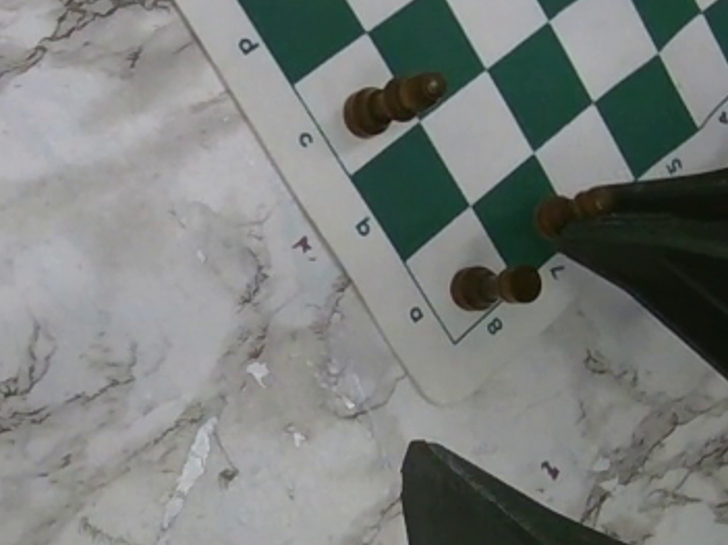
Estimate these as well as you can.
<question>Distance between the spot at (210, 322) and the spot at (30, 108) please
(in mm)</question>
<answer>90mm</answer>
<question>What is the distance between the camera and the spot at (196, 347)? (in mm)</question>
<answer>292mm</answer>
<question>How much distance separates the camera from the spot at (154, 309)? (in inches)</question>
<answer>11.2in</answer>
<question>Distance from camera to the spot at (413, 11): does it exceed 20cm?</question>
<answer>yes</answer>
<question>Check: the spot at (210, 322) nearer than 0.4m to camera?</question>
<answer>yes</answer>
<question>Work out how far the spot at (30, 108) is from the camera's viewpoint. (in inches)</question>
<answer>10.6in</answer>
